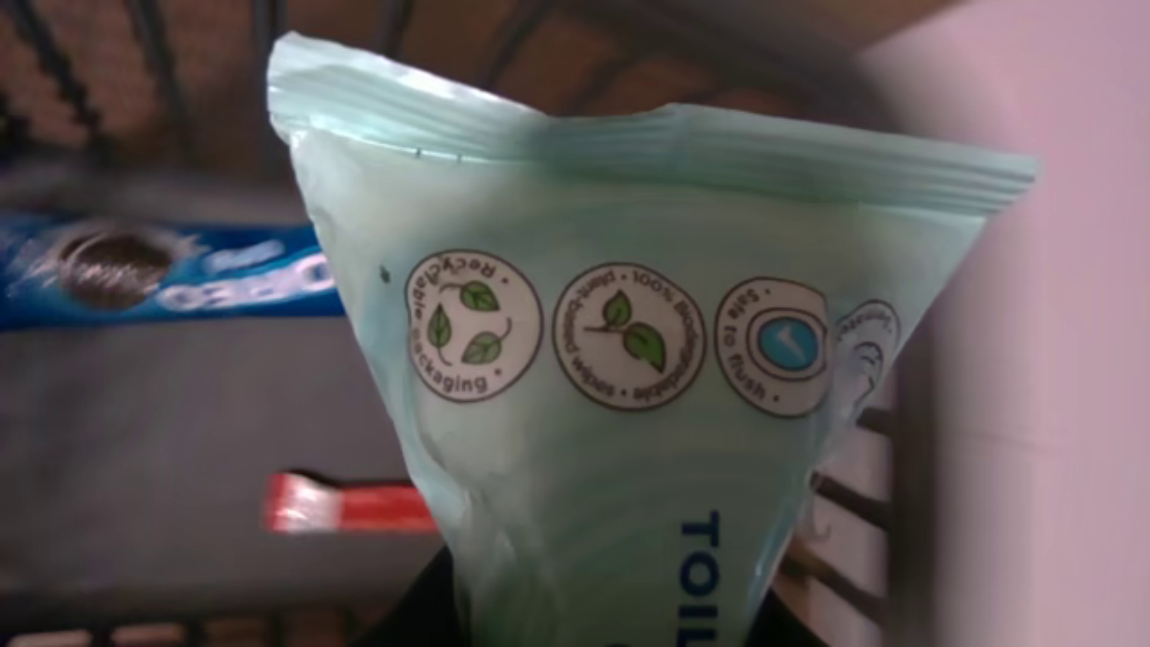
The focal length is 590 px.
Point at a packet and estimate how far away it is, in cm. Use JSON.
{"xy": [94, 272], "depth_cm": 27.2}
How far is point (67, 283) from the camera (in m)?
0.268
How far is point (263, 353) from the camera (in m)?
0.325
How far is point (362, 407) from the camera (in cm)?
34.6
